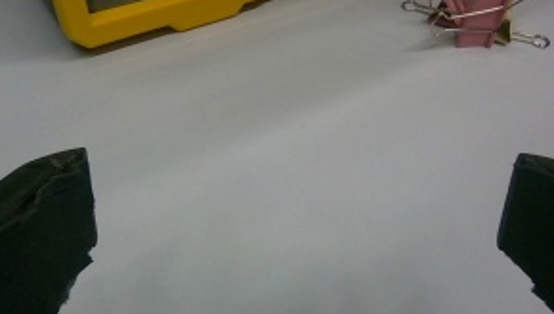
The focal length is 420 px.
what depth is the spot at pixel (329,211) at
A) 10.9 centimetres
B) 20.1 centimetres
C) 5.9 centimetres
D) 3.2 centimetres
B
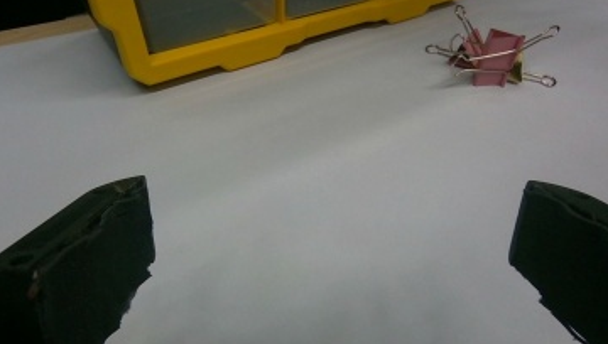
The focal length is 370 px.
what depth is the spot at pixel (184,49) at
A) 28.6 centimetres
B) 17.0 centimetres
A
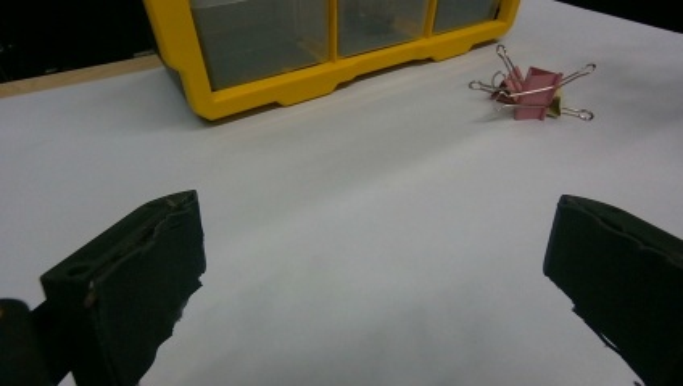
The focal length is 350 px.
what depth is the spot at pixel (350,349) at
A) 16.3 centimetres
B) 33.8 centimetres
A
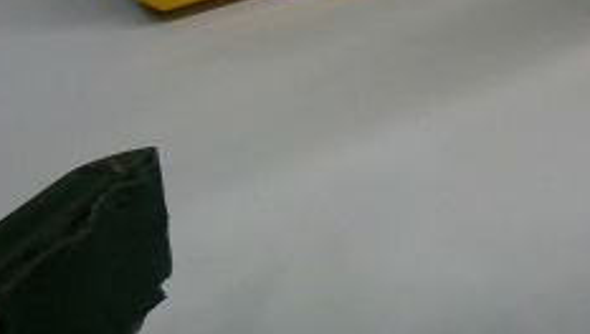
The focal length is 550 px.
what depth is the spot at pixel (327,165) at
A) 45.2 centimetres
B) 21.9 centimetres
B
